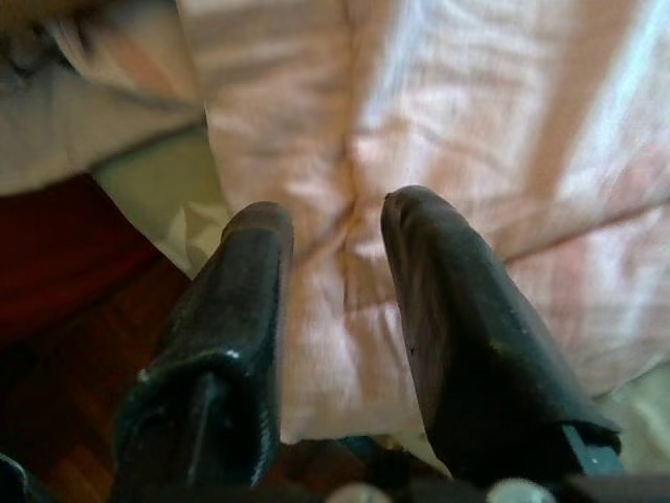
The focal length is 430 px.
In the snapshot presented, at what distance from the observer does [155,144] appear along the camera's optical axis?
0.156 m

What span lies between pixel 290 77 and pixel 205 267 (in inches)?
2.89

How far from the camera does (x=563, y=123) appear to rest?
4.67 inches

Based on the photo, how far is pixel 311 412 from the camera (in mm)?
131

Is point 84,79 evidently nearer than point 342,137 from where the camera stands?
No

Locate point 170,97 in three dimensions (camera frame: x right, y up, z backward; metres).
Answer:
(-0.052, 0.049, -0.139)

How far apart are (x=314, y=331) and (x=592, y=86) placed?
10.7 centimetres

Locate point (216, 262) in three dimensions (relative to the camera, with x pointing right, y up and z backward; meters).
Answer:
(-0.019, -0.002, -0.071)

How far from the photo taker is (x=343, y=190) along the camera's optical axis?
0.125 meters

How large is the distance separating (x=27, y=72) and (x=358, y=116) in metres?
0.128

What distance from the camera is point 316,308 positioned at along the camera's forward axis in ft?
0.416

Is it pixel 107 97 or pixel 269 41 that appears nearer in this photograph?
pixel 269 41

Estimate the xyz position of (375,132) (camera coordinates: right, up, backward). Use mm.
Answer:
(13, 33, -118)

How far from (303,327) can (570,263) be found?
0.078 metres

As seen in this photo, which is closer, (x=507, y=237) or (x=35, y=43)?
(x=507, y=237)

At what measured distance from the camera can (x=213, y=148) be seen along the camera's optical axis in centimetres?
13.6

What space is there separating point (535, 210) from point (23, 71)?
182 millimetres

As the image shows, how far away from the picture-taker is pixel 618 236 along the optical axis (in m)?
0.114

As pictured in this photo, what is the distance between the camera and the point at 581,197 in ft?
0.377

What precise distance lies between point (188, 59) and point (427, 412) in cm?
12.1

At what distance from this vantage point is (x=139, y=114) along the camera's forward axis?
0.483ft
